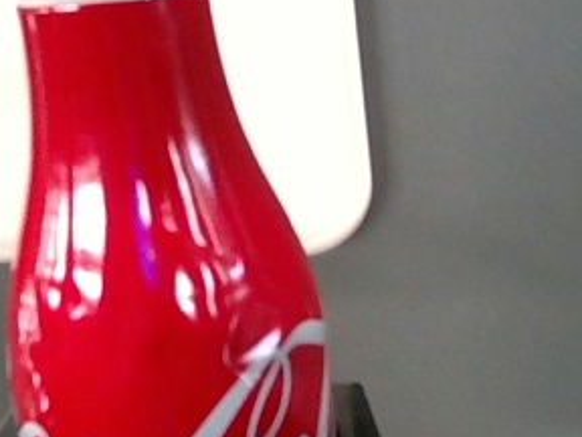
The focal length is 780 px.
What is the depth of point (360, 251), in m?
0.340
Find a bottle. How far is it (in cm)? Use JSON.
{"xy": [166, 326], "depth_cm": 9.8}
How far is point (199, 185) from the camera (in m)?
0.101
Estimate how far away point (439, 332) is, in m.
0.344
